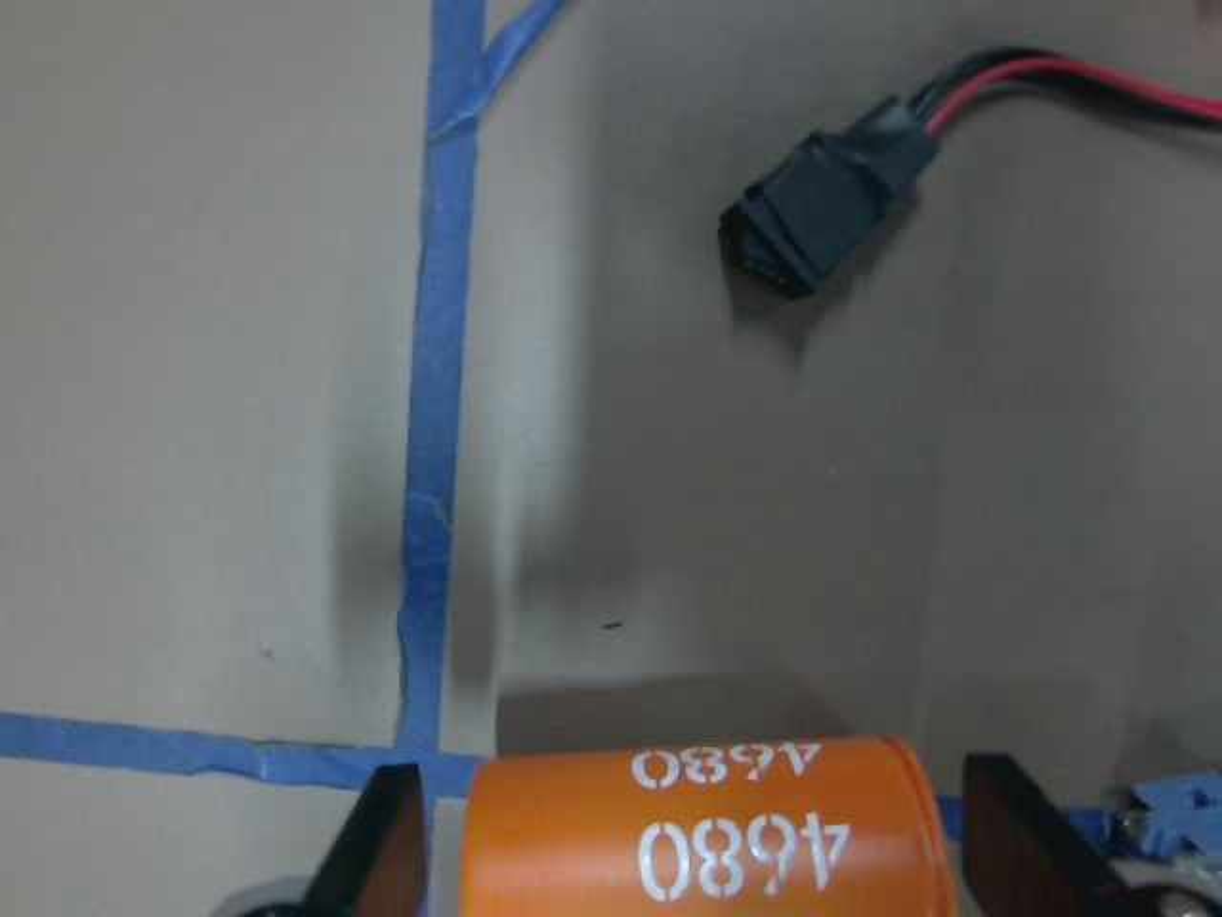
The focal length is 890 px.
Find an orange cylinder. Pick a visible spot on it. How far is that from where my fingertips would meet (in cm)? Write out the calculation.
Where the fingertips would meet: pixel (685, 779), depth: about 16.0 cm
Orange cylinder: pixel (697, 803), depth: about 15.1 cm
Ahead = object depth - fingertip depth = 15.1 - 16.0 = -0.9 cm
Right of the fingertips: about 0.1 cm
Down from the fingertips: about 0.1 cm
Distance = sqrt(ahead^2 + right^2 + down^2) = sqrt((-0.9)^2 + 0.1^2 + 0.1^2) = 0.9 cm
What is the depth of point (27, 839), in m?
0.19
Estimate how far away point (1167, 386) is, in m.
0.17
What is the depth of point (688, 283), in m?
0.17
